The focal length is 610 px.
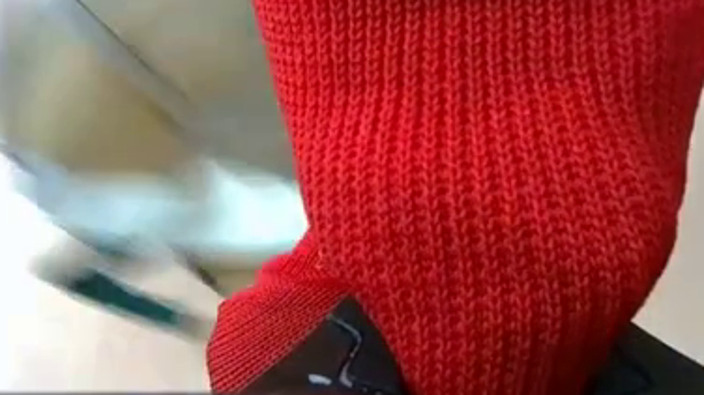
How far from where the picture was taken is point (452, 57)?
65 mm

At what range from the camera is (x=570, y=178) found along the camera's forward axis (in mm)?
62

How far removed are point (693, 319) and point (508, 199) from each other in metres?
0.313

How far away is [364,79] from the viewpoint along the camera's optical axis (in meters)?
0.067

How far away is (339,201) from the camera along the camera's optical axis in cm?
6.6

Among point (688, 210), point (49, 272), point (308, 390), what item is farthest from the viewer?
point (49, 272)

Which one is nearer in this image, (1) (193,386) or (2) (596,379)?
(2) (596,379)

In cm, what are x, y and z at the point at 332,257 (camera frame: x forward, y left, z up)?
(6.8, 0.2, -0.7)

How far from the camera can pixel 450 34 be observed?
6.5 centimetres

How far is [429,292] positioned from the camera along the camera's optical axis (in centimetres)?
6.4

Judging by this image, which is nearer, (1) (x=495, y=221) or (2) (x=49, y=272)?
(1) (x=495, y=221)

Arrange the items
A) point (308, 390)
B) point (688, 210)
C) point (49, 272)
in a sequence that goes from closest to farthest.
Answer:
point (308, 390), point (688, 210), point (49, 272)

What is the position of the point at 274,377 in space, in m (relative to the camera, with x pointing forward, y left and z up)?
(0.064, 0.008, -0.019)

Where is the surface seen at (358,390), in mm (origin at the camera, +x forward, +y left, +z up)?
(61, -1, -19)

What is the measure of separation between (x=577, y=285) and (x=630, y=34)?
0.028 m

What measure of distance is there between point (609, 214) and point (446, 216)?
1.7 centimetres

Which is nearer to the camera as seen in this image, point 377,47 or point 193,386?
point 377,47

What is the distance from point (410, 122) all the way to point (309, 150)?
12mm

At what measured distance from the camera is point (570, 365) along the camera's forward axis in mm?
62

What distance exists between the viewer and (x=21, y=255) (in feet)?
1.185

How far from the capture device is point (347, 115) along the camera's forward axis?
0.220 ft
